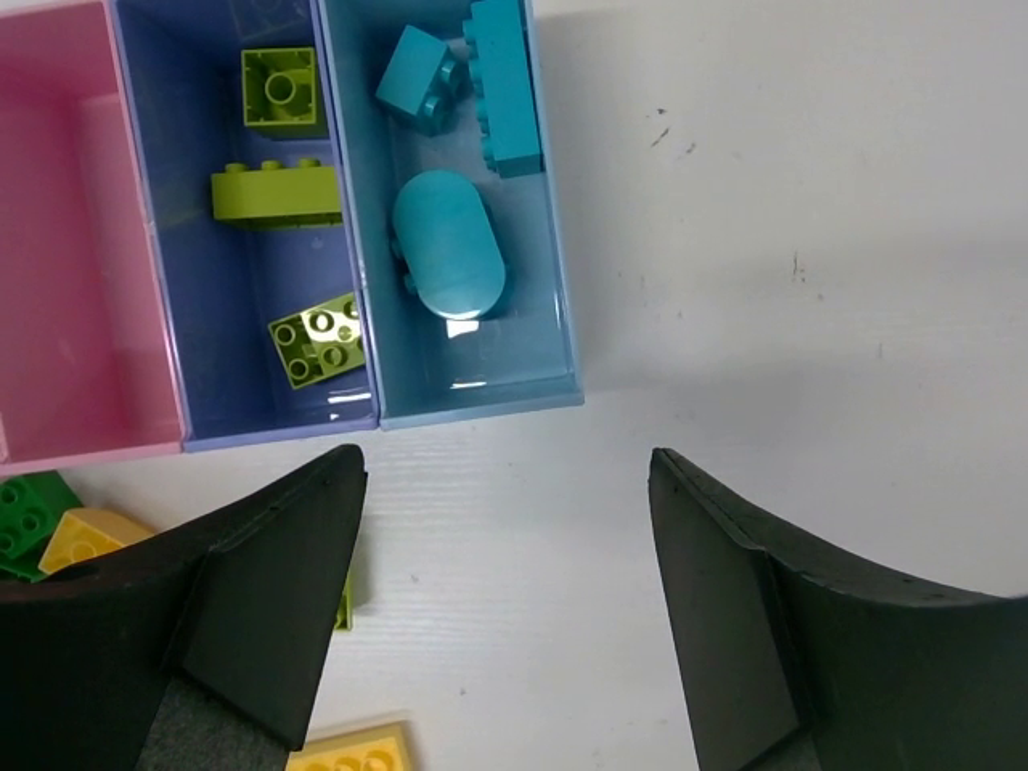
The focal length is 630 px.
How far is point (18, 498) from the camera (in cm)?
29.2
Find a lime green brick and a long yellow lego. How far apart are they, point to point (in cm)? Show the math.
Lime green brick: at (318, 344), depth: about 27.6 cm
Long yellow lego: at (87, 534), depth: about 28.9 cm
Gap across the image: about 14.2 cm
Depth gap = 28.9 - 27.6 = 1.3 cm
Total distance = sqrt(gap across the image^2 + depth gap^2) = sqrt(14.2^2 + 1.3^2) = 14.3 cm
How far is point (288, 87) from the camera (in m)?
0.274
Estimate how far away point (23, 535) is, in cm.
29.4
